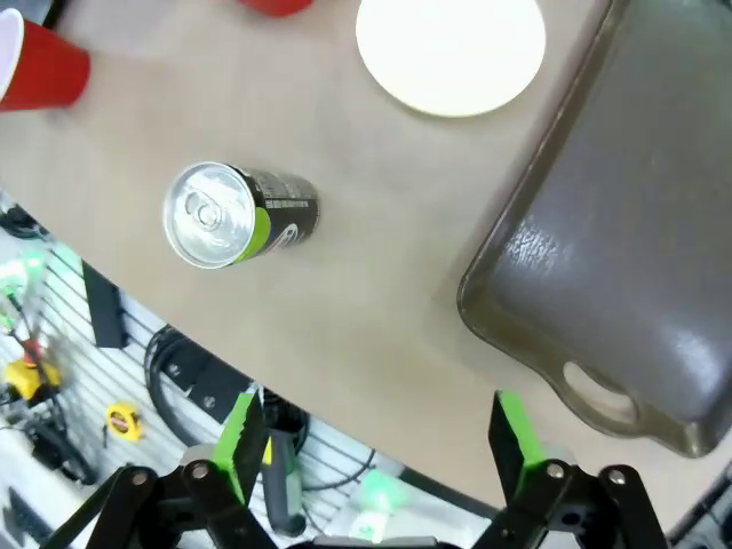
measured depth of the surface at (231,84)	285 mm
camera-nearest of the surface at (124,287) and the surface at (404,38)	the surface at (404,38)
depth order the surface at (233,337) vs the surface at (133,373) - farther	the surface at (133,373)
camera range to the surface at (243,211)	180 mm
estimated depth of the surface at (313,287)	306 mm
